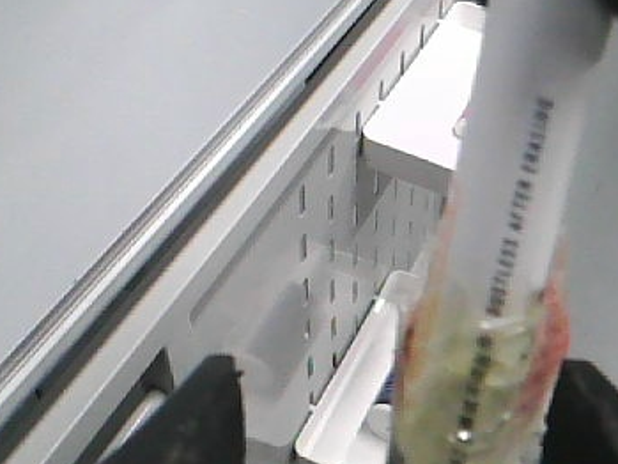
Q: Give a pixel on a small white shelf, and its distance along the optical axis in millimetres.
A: (429, 128), 613 mm
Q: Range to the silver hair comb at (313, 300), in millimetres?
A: silver hair comb not visible
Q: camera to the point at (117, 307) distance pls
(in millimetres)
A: 382 mm
